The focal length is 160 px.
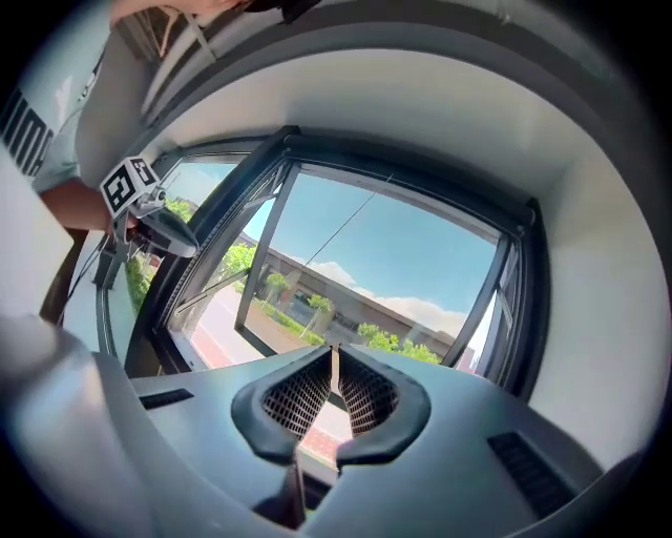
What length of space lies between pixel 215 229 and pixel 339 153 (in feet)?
1.43

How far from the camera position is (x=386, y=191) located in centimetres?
45.5

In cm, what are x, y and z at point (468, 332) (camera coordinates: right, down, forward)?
(38.6, 18.9, 36.2)

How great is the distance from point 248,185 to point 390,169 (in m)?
0.43

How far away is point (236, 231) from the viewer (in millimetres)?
485

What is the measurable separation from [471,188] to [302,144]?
0.53 metres

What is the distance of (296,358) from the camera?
0.281 ft

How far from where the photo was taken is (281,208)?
22.49 inches

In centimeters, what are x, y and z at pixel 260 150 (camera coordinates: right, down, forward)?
(-26.4, -41.3, 46.0)

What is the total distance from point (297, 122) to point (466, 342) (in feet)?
3.15

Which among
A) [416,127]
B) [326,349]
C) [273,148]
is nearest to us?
[326,349]

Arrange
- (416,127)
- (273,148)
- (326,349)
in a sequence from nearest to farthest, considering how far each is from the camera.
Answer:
(326,349), (416,127), (273,148)

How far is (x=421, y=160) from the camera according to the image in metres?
0.36

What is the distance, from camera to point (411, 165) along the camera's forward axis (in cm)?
36.9

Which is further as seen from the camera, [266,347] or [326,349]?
[266,347]

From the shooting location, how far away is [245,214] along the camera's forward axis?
0.48 m

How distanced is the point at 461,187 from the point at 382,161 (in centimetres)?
22.6

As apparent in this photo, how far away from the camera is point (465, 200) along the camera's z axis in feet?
1.07

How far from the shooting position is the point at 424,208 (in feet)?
1.39

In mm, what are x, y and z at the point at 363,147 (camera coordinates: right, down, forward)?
(86, -362, 412)

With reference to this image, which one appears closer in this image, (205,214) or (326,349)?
(326,349)

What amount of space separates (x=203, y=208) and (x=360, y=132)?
0.56 metres

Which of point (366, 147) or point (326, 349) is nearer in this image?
point (326, 349)
